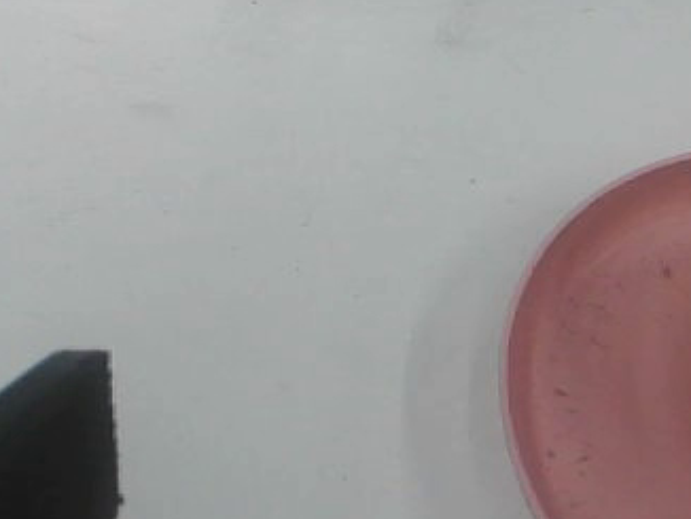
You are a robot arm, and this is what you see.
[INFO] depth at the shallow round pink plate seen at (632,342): 0.392 m
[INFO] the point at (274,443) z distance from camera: 0.387 m
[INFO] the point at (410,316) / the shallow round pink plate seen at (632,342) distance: 0.084 m
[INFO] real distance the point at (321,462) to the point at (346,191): 0.121 m
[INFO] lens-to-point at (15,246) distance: 0.449 m
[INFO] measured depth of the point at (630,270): 0.410 m
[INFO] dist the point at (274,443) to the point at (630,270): 0.150 m
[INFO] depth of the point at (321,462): 0.380 m
